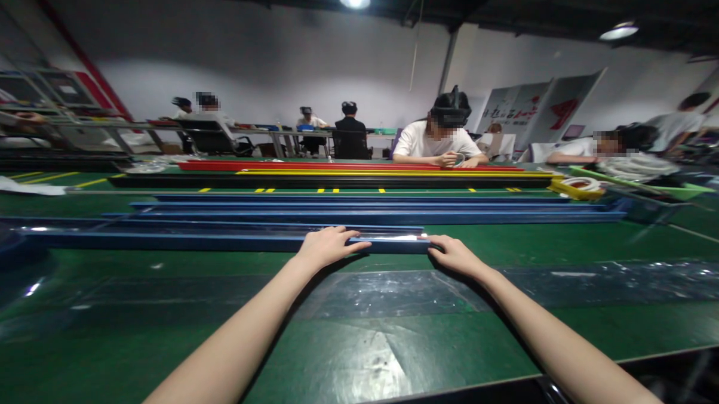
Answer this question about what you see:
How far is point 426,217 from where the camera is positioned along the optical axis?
1.533 ft

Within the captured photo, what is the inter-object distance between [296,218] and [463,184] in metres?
0.680

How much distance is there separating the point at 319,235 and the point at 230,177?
70.5 centimetres

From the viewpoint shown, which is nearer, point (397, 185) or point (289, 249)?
point (289, 249)

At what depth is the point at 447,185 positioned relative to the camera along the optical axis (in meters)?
0.768

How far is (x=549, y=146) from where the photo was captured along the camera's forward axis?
1850mm

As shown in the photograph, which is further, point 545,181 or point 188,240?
point 545,181

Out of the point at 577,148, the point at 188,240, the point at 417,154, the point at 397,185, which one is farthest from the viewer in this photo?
the point at 577,148

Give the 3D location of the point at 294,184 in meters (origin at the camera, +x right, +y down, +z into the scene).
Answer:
(-0.252, -0.090, 0.782)

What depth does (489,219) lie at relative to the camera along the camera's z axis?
1.550 ft

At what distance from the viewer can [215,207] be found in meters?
0.497

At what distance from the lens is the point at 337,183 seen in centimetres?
78.7

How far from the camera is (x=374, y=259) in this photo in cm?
36.5

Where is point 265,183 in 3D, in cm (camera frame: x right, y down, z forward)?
(-36.2, -9.7, 79.3)

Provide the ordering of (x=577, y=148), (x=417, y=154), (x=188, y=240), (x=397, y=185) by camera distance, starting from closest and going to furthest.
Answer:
(x=188, y=240) < (x=397, y=185) < (x=417, y=154) < (x=577, y=148)

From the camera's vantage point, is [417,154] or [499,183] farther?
[417,154]

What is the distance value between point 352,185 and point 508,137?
396.2 centimetres

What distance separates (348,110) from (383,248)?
326.4cm

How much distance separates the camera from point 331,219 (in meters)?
0.458

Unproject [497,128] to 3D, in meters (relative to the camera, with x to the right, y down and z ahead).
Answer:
(2.329, -1.659, 3.007)

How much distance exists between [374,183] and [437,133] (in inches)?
28.51

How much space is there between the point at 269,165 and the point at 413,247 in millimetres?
837

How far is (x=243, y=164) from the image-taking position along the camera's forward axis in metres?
0.957
